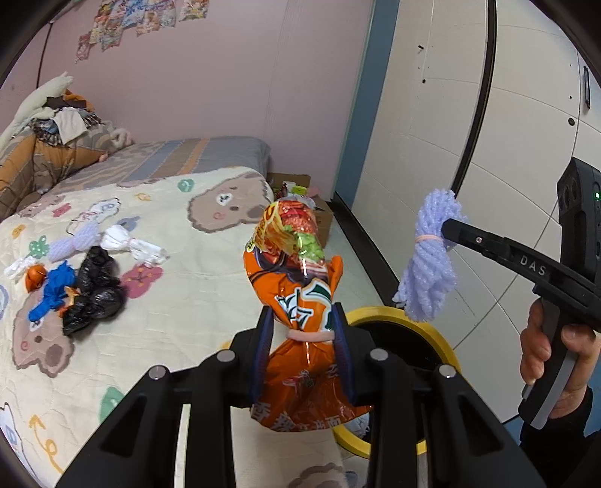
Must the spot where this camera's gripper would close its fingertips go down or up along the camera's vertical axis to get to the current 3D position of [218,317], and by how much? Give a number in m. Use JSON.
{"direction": "down", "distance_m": 0.045}

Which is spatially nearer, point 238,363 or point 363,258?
point 238,363

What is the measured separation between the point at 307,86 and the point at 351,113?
38.4cm

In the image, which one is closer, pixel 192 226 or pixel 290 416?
pixel 290 416

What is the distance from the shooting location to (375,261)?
4.153ft

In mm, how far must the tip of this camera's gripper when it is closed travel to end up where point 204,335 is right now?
183

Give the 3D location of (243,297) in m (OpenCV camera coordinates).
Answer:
(-0.079, 0.059, 0.310)

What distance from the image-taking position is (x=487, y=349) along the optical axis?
1.725 ft

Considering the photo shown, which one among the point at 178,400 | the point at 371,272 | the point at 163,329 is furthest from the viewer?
the point at 371,272

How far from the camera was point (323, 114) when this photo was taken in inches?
58.27

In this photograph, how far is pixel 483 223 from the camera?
58.3 centimetres

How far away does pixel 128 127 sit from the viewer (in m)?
1.180

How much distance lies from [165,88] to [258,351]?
1.855 m

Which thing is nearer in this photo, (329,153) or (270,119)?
(270,119)

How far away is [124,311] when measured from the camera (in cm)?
24.2

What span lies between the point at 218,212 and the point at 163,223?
0.386 ft

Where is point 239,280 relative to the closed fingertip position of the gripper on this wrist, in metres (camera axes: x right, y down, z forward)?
(-0.090, 0.002, 0.201)

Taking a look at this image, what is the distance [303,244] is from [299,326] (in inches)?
1.56

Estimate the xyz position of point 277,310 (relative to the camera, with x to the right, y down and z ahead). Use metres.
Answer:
(-0.011, 0.026, 0.109)

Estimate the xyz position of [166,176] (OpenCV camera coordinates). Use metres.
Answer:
(-0.539, -0.318, 0.775)

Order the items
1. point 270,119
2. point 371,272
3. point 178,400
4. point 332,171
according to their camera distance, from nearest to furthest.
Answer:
1. point 178,400
2. point 371,272
3. point 270,119
4. point 332,171

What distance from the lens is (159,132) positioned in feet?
4.265

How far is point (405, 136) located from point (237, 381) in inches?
47.08

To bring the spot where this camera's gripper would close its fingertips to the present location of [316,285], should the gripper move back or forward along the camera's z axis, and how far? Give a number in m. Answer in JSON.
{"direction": "back", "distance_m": 0.023}

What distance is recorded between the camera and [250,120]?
142.8 centimetres

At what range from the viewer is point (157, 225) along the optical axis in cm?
39.7

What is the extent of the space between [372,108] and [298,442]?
157.8 cm
